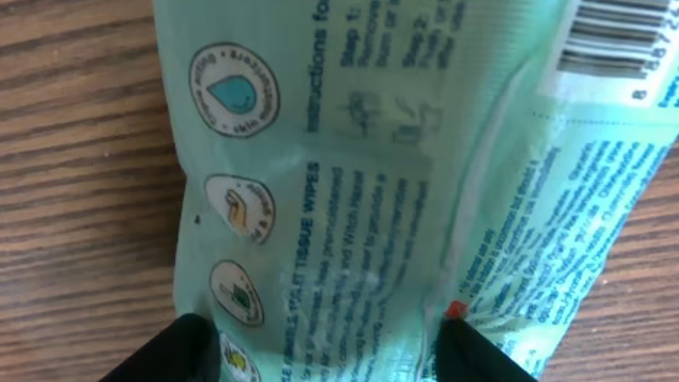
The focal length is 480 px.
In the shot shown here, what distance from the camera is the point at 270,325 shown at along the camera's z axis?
81 mm

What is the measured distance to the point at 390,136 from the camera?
65 mm

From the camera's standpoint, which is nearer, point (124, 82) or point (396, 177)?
point (396, 177)

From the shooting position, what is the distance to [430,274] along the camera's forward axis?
7.6cm

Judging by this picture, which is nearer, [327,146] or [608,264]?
[327,146]

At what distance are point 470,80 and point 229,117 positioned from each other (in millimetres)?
33

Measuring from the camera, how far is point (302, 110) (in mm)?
64

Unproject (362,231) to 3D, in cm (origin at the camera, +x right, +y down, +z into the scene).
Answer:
(0.3, 0.6, 7.1)

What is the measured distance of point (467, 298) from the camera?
0.265 ft

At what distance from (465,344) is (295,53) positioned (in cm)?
5.5

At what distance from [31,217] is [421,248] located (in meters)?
0.086

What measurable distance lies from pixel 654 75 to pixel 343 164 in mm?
44

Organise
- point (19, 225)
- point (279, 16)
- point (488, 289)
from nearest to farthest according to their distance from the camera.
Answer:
1. point (279, 16)
2. point (488, 289)
3. point (19, 225)

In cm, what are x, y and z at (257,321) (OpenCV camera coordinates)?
(-1.4, 2.2, 8.1)

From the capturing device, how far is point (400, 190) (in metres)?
0.068

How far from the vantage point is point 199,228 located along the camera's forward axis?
80mm

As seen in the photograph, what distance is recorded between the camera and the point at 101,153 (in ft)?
0.313

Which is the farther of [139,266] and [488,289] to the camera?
[139,266]

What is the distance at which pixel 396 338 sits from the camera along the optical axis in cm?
8.2

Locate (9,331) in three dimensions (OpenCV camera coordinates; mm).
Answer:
(-83, 36, 117)

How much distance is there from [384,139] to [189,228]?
1.56 inches

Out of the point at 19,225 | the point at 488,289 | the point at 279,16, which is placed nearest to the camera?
the point at 279,16
